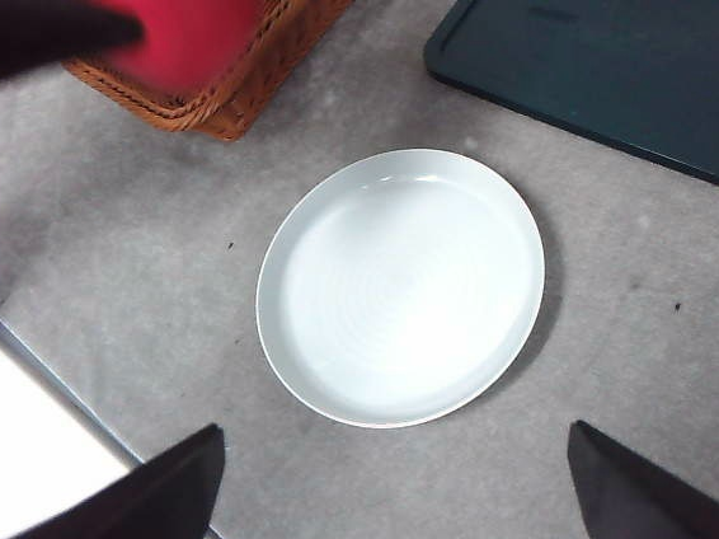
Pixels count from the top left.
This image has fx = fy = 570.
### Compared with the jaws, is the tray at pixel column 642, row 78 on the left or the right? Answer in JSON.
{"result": "right"}

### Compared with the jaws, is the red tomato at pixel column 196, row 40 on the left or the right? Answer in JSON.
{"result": "left"}

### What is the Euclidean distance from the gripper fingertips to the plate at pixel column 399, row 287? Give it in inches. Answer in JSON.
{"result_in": 9.8}

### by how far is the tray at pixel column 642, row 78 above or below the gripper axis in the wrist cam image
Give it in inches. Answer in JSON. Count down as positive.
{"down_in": -2.9}

